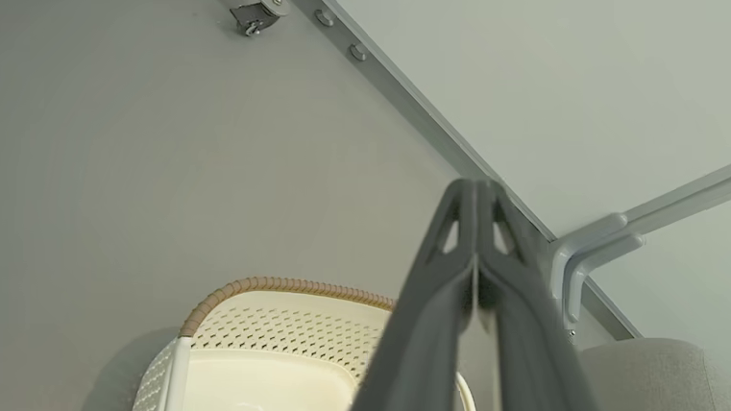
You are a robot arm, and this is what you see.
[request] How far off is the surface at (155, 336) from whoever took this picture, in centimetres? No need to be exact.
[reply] 52 centimetres
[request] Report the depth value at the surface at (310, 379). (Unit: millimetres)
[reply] 588 millimetres
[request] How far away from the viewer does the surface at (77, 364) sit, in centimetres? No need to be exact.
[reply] 48 centimetres
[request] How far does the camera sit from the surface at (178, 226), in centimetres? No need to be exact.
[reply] 58 centimetres
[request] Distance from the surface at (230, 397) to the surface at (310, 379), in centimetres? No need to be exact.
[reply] 9 centimetres
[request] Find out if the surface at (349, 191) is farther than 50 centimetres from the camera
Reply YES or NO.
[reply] YES
